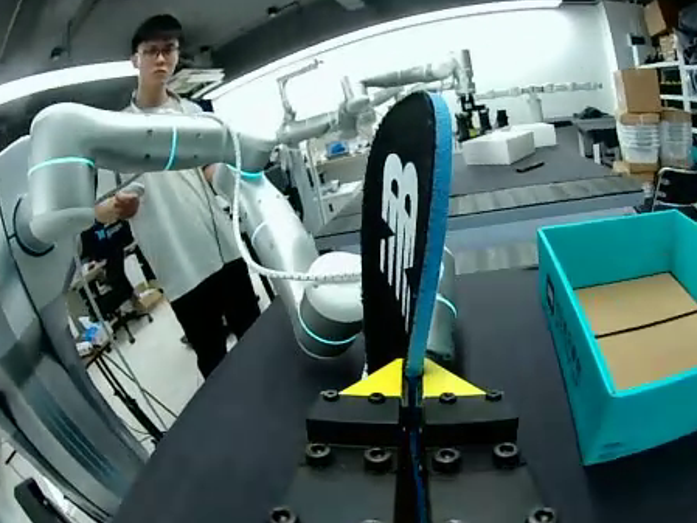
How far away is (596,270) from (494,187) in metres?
0.870

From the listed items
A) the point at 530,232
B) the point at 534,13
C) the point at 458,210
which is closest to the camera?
the point at 530,232

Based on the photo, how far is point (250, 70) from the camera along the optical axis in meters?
4.716

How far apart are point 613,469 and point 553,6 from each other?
5102mm

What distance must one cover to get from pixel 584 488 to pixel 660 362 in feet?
0.727

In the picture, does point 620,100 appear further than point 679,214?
Yes

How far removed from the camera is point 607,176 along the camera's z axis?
1.010 meters

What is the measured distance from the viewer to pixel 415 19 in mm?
3513

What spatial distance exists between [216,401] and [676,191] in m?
1.656

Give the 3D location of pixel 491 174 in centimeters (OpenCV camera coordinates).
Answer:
(69.0, -42.7, 144.5)

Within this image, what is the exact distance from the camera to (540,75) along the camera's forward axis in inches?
130.67

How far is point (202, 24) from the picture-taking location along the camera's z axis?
3.708m

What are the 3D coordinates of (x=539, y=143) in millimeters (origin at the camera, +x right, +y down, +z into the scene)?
(1259, -798, 1814)

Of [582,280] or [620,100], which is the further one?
[620,100]

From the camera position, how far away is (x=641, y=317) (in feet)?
1.186

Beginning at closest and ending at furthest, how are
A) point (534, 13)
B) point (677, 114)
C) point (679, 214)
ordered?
1. point (679, 214)
2. point (677, 114)
3. point (534, 13)

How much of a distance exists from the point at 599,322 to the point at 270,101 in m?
5.526

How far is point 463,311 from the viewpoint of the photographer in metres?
0.583

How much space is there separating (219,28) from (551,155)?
208.48 inches

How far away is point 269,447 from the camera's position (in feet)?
1.390

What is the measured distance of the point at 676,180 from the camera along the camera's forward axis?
2.499ft

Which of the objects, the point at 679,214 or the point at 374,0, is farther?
the point at 374,0

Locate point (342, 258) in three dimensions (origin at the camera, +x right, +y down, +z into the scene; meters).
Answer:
(-0.008, -0.004, 0.433)
